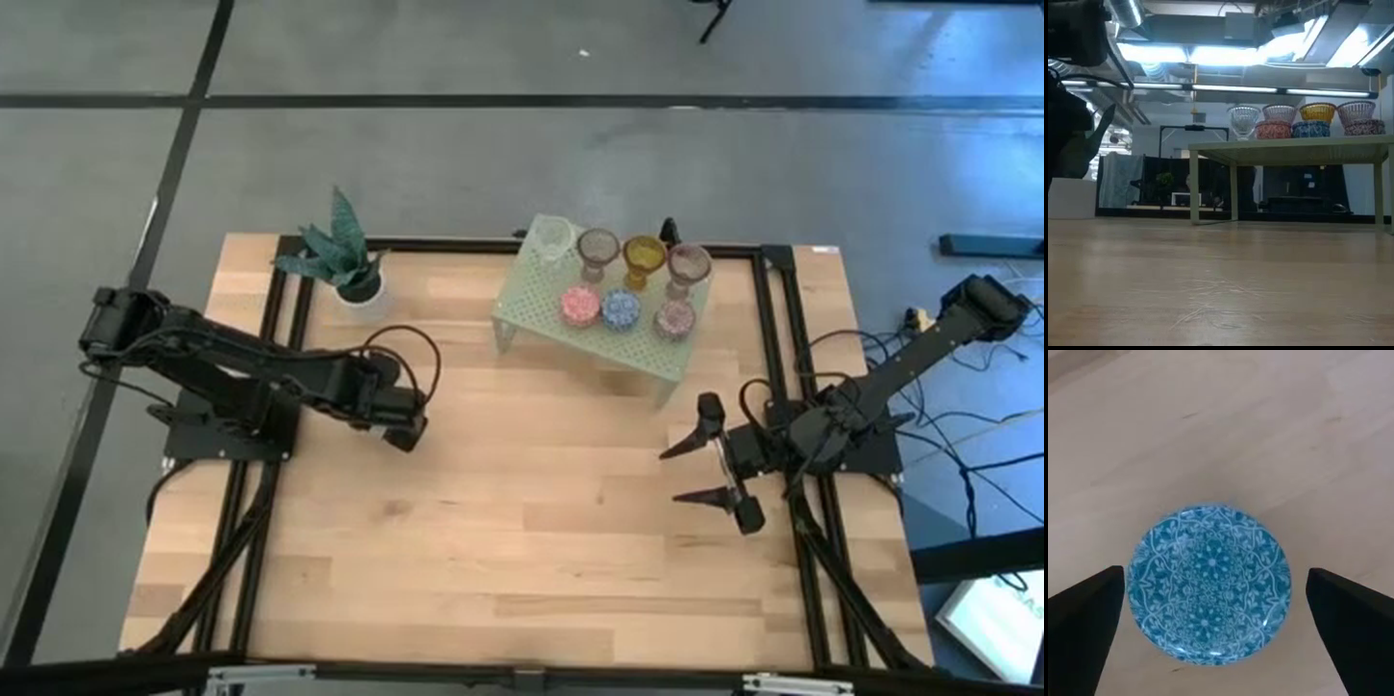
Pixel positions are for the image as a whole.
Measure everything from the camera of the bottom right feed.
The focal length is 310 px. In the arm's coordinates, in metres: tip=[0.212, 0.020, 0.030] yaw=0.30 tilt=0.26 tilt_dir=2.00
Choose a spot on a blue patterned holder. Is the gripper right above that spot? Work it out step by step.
Blue patterned holder: pixel (1210, 583)
Going straight down, the gripper lands at: (1213, 576)
Offset right in the image ≈ -0.001 m
Offset up in the image ≈ -0.004 m
Image right, in the arm's axes = (cos(yaw), sin(yaw)) = (cos(0.30), sin(0.30)) = (0.955, 0.296)
Image up, in the arm's axes = (-sin(yaw), cos(yaw)) = (-0.296, 0.955)
Move = offset right · image right + offset up · image up = -0.001 · (0.955, 0.296) + (-0.004) · (-0.296, 0.955) = (0.000, -0.004) m
Goal = tip + move = (0.212, 0.020) + (0.000, -0.004) = (0.212, 0.016) m
Length of the move = √(0.000² + (-0.004)²) = 0.004 m
Lined up (within 0.02 m)? 0.004 < 0.02, so yes
